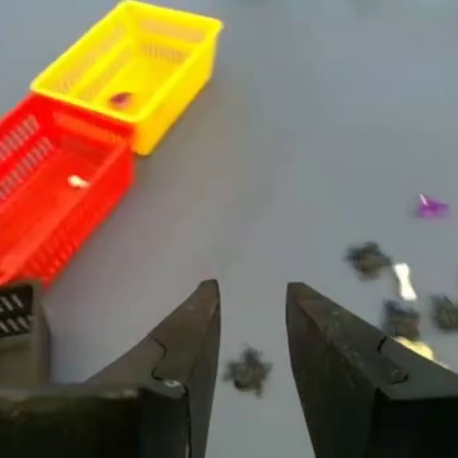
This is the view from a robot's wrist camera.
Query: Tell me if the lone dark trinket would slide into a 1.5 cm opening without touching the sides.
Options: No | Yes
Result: No
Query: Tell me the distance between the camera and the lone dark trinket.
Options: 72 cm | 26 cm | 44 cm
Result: 26 cm
